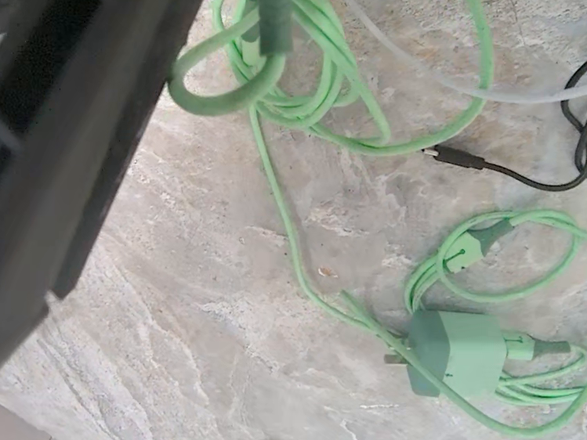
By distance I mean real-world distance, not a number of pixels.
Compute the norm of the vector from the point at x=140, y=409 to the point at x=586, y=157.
~37.1 cm
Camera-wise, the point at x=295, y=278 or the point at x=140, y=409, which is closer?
the point at x=295, y=278
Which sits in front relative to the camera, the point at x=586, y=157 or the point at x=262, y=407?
the point at x=586, y=157
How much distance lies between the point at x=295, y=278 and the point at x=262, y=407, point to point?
~13.8 cm
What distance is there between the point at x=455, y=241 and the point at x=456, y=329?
~5.3 cm
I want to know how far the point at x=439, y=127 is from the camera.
~26.5 cm
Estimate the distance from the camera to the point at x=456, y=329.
~32.6 cm
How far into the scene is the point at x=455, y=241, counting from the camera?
~30.1 cm
